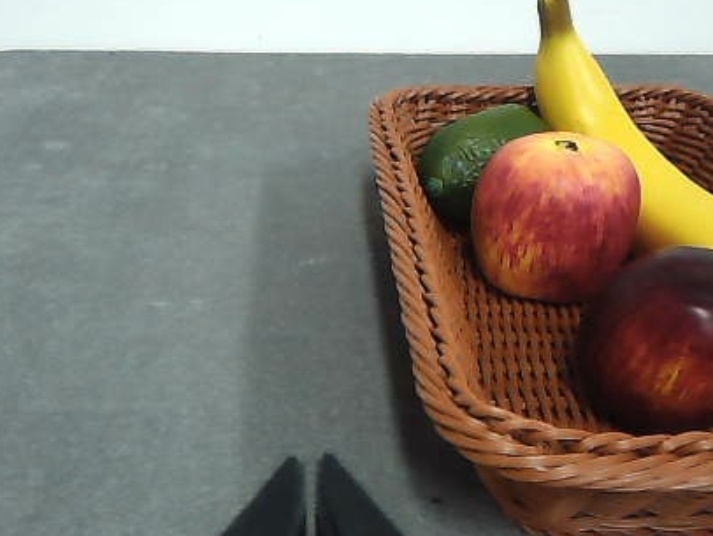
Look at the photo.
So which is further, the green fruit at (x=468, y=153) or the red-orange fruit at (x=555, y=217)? the green fruit
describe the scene A brown woven basket sits on the right side of a grey surface, holding a banana, a dark green fruit, a red and yellow apple and a dark red fruit. The left side of the surface is empty. Dark gripper tips poke in at the bottom edge.
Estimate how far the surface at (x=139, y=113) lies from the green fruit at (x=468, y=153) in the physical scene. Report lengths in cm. 27.9 centimeters
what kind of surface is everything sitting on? A flat, matte grey surface with a few faint light marks.
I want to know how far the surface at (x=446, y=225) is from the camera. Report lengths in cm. 40.3 centimeters
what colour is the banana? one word Yellow
